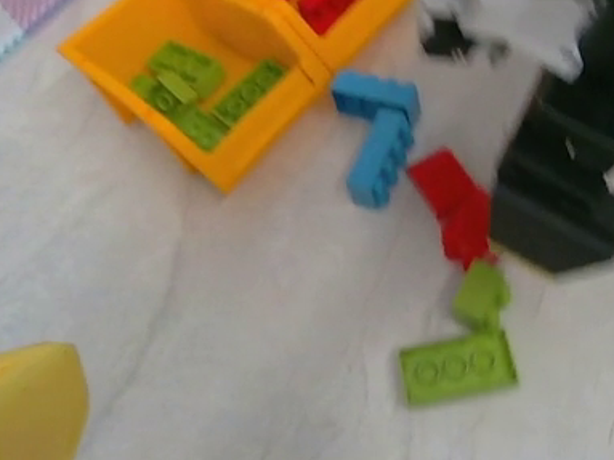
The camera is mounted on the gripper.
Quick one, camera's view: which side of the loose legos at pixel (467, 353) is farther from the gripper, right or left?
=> Right
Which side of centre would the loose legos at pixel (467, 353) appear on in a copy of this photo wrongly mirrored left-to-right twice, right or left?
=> Right
